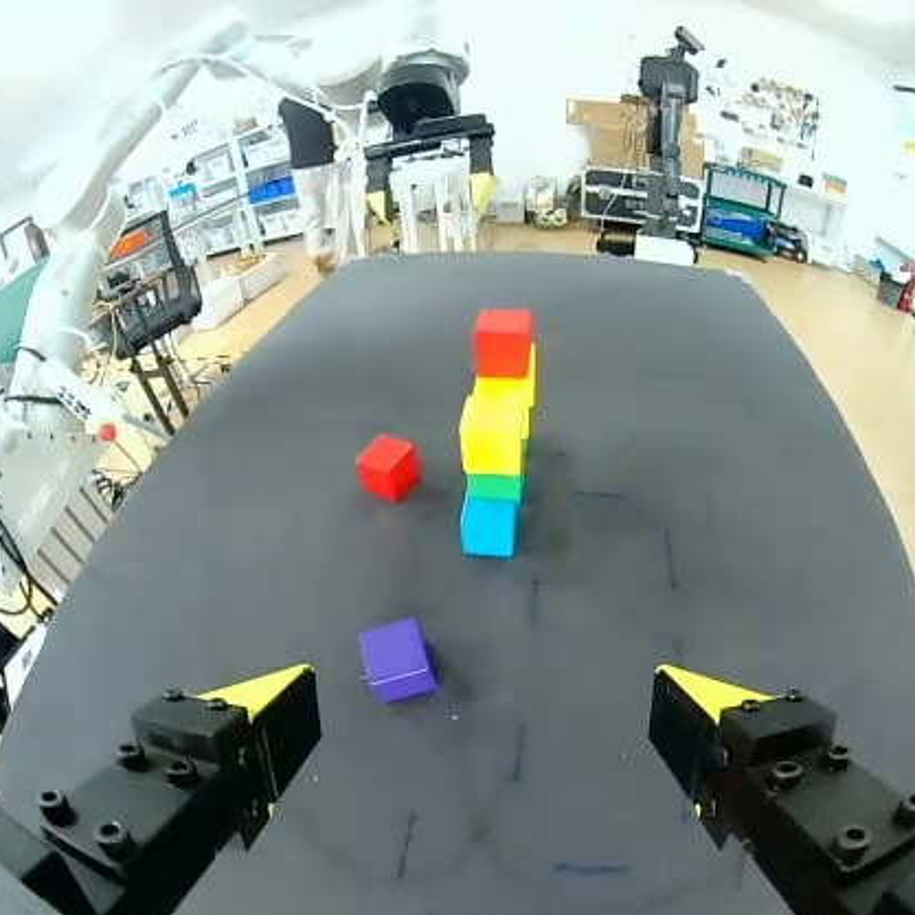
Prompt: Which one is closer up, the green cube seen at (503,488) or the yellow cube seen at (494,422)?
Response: The yellow cube

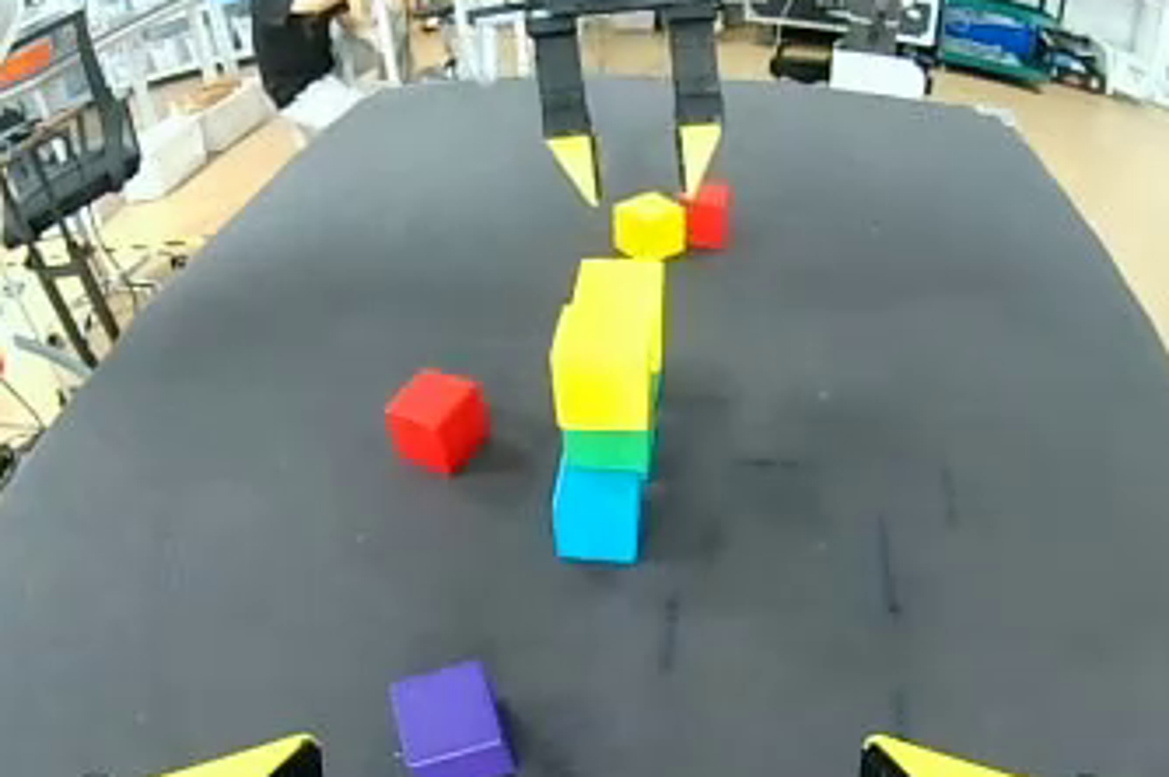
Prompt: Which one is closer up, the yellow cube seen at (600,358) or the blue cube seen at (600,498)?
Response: The yellow cube

